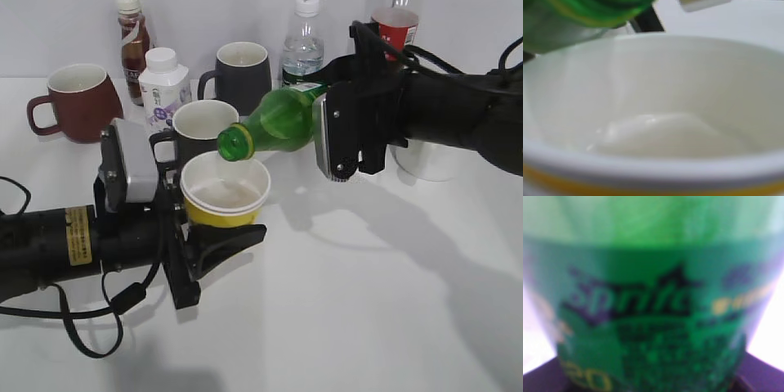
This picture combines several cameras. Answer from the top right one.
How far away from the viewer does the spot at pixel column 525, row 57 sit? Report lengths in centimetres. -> 37.4 centimetres
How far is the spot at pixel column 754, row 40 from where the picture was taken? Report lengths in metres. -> 0.461 metres
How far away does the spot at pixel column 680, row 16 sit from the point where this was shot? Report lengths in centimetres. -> 58.3 centimetres
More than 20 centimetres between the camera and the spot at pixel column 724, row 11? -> Yes
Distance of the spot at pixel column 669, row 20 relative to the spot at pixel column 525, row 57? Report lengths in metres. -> 0.274 metres
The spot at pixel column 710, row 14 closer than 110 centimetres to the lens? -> Yes
